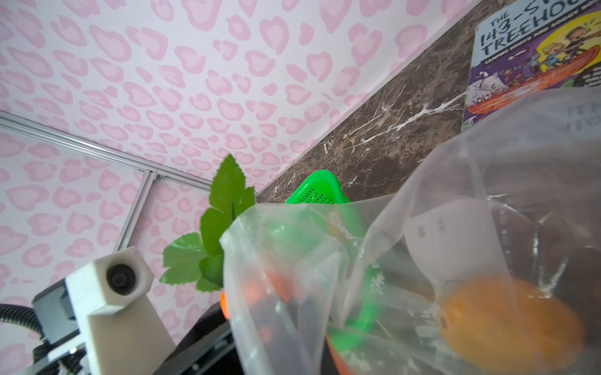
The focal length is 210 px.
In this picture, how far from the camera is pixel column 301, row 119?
about 59.8 centimeters
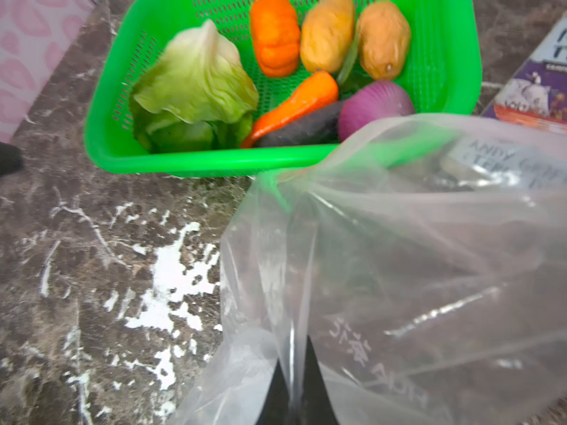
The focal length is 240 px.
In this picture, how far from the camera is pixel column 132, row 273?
about 31.9 centimeters
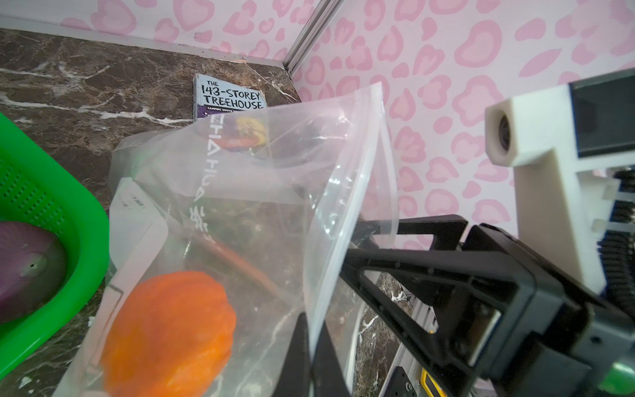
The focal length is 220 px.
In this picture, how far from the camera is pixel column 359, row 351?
about 42.2 centimeters
